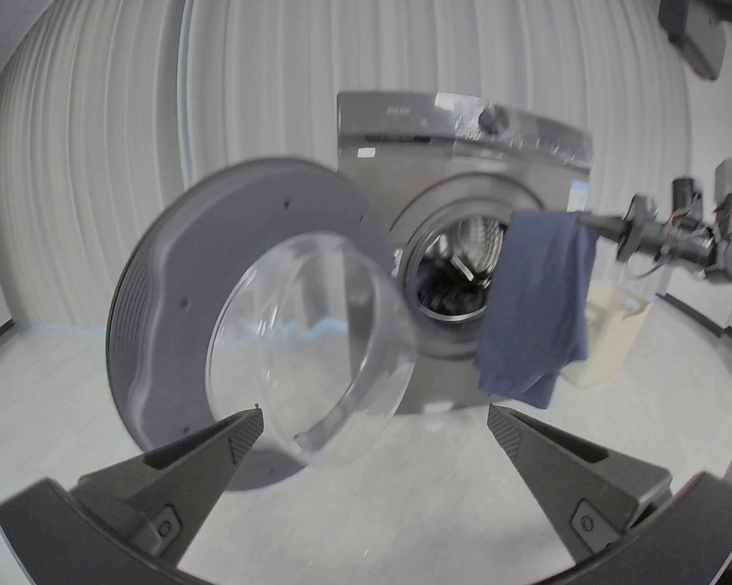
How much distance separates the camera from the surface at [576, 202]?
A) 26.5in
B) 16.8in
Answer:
B
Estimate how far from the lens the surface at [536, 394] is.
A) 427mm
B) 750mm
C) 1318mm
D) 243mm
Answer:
A
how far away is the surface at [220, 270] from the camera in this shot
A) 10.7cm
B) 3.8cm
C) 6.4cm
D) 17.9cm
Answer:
D
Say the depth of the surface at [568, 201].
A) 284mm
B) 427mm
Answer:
B
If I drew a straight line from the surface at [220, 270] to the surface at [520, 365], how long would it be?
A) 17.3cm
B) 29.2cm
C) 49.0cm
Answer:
C
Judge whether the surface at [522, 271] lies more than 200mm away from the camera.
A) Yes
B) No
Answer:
A
